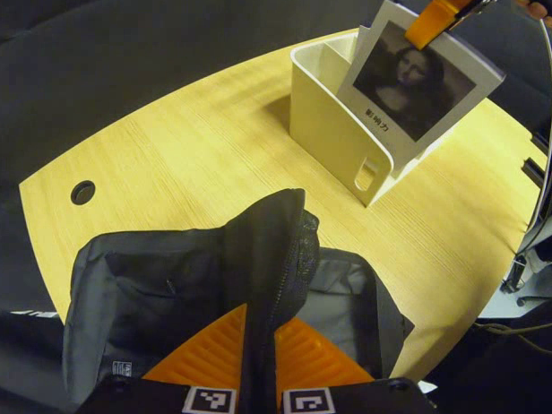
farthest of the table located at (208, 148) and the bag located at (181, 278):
the table
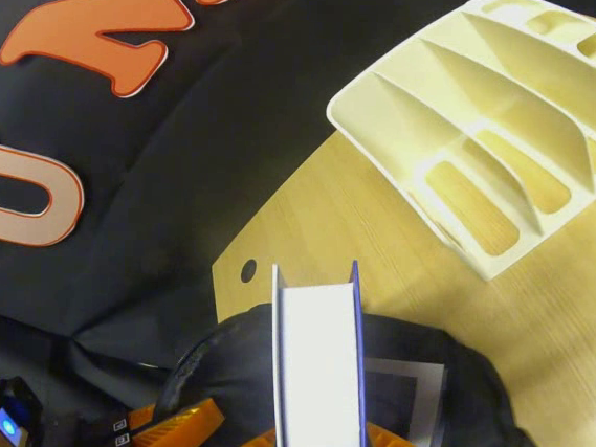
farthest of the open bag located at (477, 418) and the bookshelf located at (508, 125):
the bookshelf
